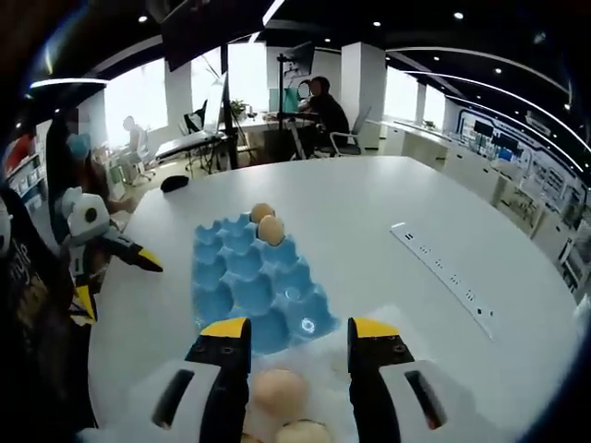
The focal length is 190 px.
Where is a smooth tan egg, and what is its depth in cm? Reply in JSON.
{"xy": [271, 233], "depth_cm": 27.1}
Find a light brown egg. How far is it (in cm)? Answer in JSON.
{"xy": [261, 209], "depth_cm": 31.0}
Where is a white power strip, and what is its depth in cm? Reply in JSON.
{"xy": [431, 257], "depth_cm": 28.6}
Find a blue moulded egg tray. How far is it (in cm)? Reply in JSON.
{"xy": [257, 281], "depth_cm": 21.7}
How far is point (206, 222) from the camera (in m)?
0.366
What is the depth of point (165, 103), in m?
2.882
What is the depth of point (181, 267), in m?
0.268
